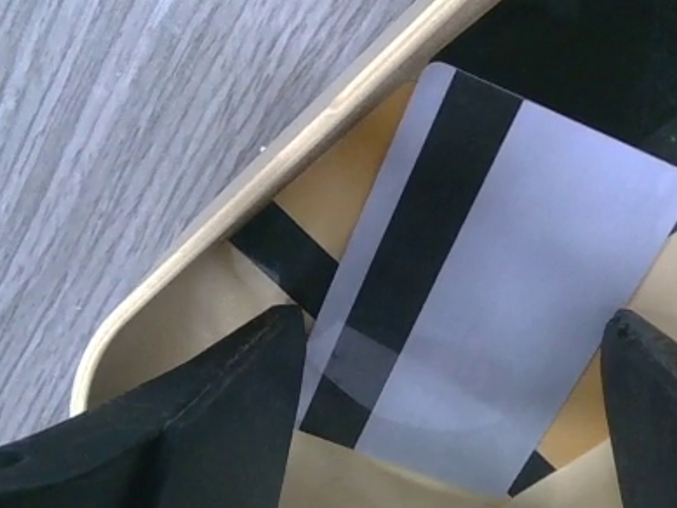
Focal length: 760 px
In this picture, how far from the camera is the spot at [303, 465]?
164mm
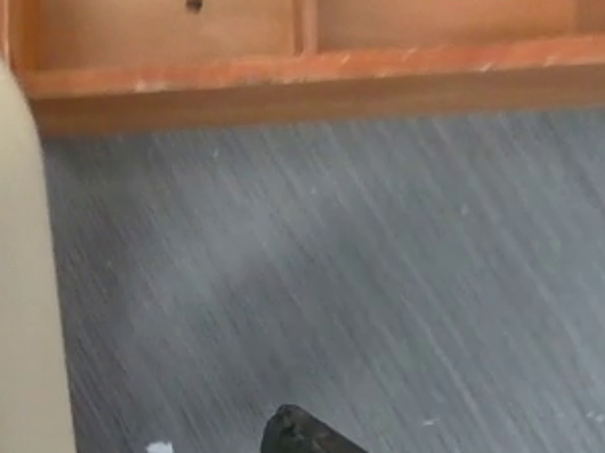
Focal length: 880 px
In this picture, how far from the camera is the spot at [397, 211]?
289mm
